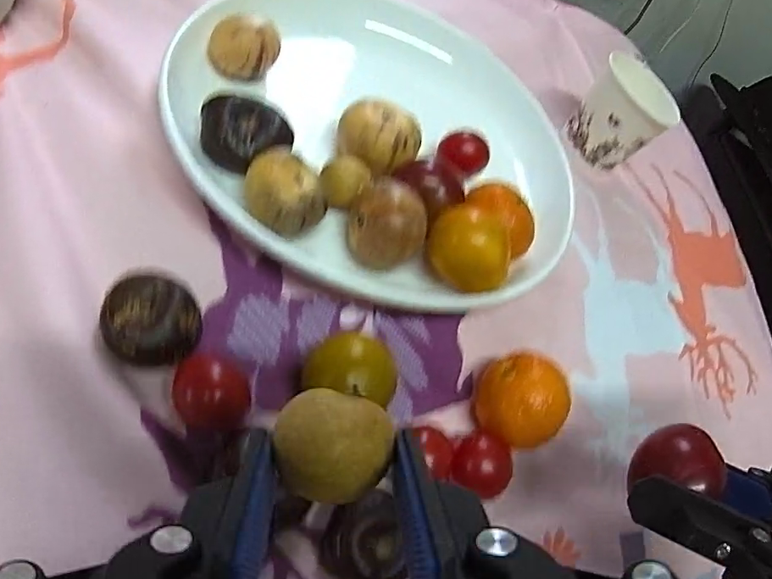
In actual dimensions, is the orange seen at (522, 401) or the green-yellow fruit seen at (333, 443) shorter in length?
The green-yellow fruit
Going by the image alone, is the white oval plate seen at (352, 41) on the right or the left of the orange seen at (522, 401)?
Left
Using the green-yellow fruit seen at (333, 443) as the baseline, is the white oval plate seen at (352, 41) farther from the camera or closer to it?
Farther
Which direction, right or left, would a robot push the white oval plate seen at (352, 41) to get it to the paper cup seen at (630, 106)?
Right
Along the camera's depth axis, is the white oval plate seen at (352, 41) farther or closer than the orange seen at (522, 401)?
Farther
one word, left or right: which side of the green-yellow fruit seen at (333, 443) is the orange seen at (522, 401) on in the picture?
Right
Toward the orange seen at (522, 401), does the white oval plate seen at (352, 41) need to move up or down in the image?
Down
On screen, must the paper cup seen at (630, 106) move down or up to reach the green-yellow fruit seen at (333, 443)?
Down
